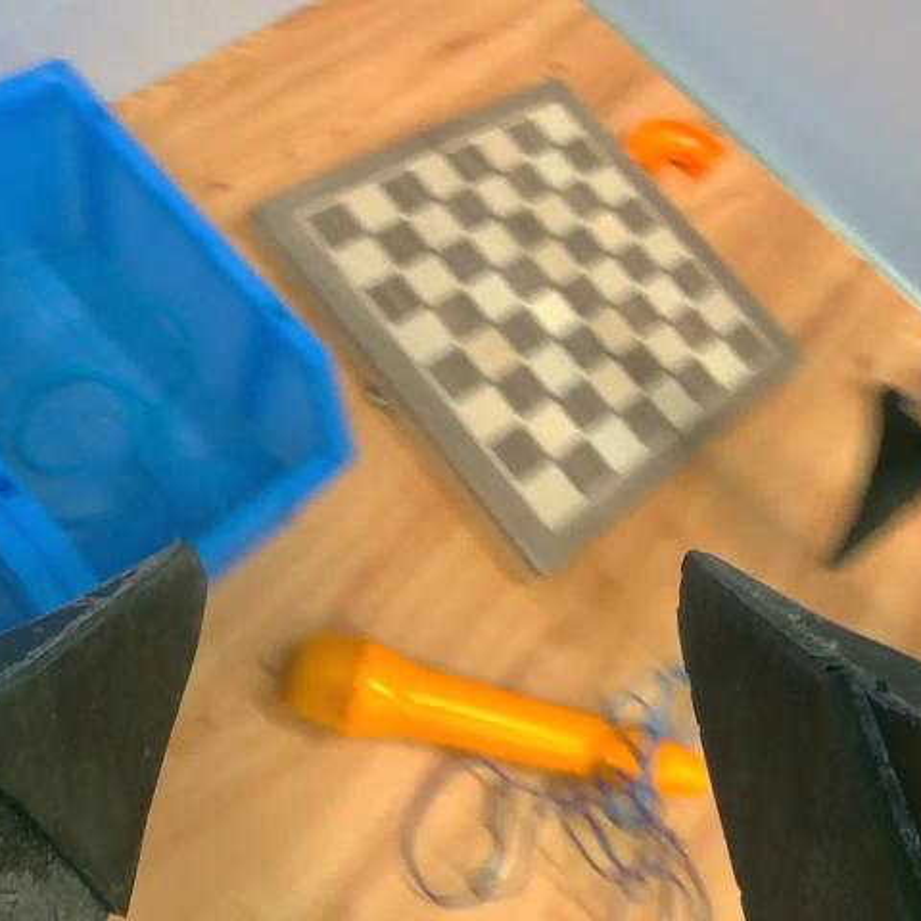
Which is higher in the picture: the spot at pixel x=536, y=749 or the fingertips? the fingertips
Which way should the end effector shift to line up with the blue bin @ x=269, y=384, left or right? left
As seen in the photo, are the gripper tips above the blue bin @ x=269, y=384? no
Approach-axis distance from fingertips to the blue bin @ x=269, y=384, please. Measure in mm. 222 mm
